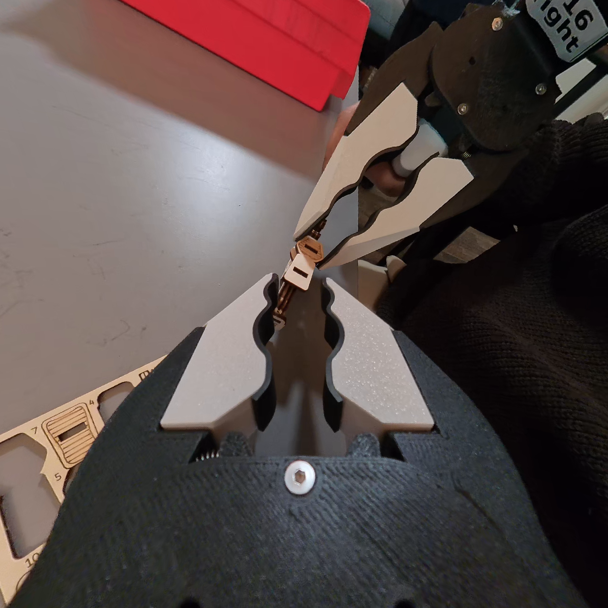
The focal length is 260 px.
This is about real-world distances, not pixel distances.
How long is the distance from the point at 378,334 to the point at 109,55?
32.8 cm

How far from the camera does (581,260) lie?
200 millimetres

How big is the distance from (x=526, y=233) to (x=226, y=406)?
33.0 centimetres

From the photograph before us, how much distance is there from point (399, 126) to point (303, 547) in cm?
18.0

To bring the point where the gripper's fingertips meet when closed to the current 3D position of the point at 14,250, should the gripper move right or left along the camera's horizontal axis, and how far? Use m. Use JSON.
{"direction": "left", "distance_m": 0.152}

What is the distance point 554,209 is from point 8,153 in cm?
45.8

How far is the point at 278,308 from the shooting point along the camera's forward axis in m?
0.142

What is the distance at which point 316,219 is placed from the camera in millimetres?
151

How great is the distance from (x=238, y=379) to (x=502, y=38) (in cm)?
20.9

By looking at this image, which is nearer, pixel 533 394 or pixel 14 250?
pixel 14 250

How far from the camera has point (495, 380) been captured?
0.176 metres

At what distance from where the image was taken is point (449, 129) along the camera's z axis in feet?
0.490

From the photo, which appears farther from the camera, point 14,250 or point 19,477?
point 14,250

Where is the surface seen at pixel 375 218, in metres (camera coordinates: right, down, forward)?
(0.042, -0.050, 0.150)

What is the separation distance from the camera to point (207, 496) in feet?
0.156

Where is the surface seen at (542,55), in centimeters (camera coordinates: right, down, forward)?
(12.4, -12.9, 13.3)

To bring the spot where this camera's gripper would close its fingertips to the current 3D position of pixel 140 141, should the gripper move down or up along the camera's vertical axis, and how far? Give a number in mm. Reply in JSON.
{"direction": "up", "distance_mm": 111}

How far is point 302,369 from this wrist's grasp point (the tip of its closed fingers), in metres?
0.060

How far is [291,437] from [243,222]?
0.158 meters

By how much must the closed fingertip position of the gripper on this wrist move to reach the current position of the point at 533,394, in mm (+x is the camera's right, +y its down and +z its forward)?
(141, 70, 4)

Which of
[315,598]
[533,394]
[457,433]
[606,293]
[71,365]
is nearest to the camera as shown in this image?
[315,598]

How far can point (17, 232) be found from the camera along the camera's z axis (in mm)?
137

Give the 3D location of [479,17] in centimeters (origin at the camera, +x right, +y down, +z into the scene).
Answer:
(9.0, -14.7, 13.1)

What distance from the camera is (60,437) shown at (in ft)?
0.364

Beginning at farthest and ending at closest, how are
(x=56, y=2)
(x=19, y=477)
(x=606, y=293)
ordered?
(x=56, y=2), (x=606, y=293), (x=19, y=477)

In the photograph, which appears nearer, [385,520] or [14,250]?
[385,520]

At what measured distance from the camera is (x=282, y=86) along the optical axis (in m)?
0.308
